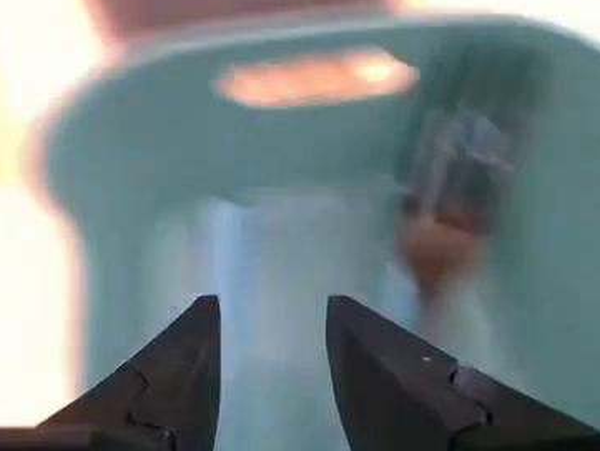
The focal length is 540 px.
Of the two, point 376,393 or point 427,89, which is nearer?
point 376,393

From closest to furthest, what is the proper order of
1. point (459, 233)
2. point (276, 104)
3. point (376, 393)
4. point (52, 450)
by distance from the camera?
1. point (52, 450)
2. point (376, 393)
3. point (276, 104)
4. point (459, 233)

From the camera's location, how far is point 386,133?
18.1 cm

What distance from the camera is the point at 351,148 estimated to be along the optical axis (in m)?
0.184

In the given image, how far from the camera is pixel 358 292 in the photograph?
18.6 centimetres

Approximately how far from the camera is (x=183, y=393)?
0.064 m

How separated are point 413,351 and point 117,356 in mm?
121

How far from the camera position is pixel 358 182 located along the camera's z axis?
0.645 ft

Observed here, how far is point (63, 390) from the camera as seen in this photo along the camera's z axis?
0.562 ft

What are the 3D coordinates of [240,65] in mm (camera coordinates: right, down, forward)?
(-17, -43, 145)

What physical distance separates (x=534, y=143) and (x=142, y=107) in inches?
4.65

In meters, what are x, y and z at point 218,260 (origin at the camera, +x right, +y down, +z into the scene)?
(-0.029, 0.012, 0.185)

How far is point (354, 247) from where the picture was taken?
0.190 metres

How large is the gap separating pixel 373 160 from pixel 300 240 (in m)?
0.037

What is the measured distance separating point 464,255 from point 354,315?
9.7cm

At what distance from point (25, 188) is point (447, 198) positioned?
149mm

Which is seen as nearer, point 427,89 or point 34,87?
point 427,89

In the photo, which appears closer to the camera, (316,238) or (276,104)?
(276,104)

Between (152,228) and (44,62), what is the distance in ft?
0.293

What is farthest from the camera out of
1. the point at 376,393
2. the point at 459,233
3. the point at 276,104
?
the point at 459,233

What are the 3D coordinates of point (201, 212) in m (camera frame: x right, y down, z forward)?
(-0.035, -0.005, 0.187)

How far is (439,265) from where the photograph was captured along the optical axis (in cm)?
18.4

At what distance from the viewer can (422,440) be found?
7.1 cm
